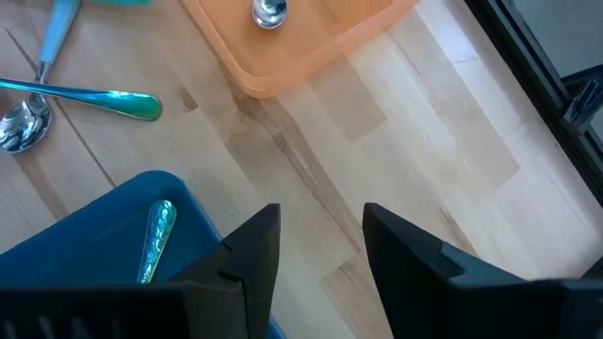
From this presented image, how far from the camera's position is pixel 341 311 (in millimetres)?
251

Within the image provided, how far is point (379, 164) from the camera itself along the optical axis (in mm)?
271

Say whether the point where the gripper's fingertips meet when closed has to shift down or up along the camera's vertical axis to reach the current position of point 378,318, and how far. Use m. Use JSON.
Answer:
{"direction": "down", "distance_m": 0.106}

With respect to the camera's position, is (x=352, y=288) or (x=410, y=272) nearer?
(x=410, y=272)

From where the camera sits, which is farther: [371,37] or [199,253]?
[371,37]

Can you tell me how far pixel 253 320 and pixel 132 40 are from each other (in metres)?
0.26

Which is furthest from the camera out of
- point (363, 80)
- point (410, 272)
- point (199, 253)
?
point (363, 80)

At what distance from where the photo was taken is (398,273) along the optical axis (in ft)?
0.26

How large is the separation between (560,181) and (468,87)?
0.429ft

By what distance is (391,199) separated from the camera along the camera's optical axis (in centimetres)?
27.0

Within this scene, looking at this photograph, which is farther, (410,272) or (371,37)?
(371,37)

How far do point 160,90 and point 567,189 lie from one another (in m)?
0.39

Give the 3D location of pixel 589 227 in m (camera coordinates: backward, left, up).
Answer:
(-0.300, -0.284, -0.056)

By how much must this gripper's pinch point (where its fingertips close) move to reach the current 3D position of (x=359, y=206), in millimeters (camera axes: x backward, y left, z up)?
(-155, -40, -13)

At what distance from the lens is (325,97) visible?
0.27 meters

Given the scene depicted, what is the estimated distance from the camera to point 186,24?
254 mm

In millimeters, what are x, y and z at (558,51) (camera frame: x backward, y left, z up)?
(-318, -269, 125)

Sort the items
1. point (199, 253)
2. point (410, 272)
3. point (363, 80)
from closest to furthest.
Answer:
point (410, 272) → point (199, 253) → point (363, 80)

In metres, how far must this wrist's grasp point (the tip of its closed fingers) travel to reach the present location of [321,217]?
0.15

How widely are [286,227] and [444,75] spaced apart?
20.6 centimetres

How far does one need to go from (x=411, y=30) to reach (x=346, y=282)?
0.784ft

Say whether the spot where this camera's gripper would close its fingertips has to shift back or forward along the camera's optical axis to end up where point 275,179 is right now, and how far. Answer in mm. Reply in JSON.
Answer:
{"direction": "forward", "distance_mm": 145}

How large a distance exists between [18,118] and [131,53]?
9.1cm

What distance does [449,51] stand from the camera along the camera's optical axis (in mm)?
297

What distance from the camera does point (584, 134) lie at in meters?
0.29

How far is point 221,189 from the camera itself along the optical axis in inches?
9.68

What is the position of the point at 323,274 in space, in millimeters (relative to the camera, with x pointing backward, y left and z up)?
(-252, -19, -85)
